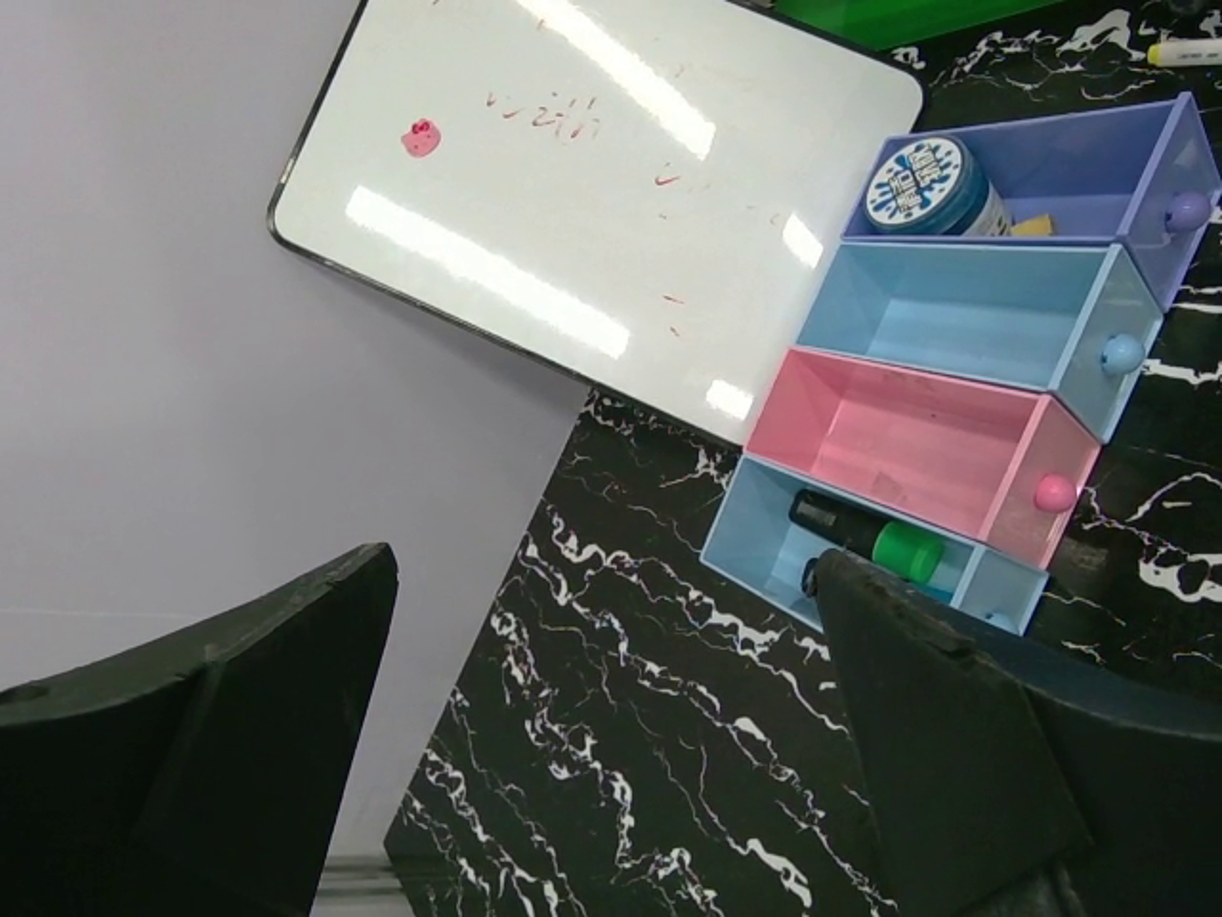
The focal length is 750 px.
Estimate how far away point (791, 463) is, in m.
0.50
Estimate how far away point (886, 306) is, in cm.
50.7
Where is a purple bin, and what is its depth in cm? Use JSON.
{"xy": [1110, 186], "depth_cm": 41.4}
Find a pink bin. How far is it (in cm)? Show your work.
Pixel: (990, 463)
Opposite edges: (777, 377), (1076, 494)
Size in pixels = √((1076 − 777)² + (494 − 377)²) = 321 px
Actual size ≈ 18.1 cm
Distance from the camera = focal length × actual size ÷ size in pixels = 750 × 18.1 ÷ 321 = 42.3 cm
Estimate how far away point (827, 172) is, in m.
0.52
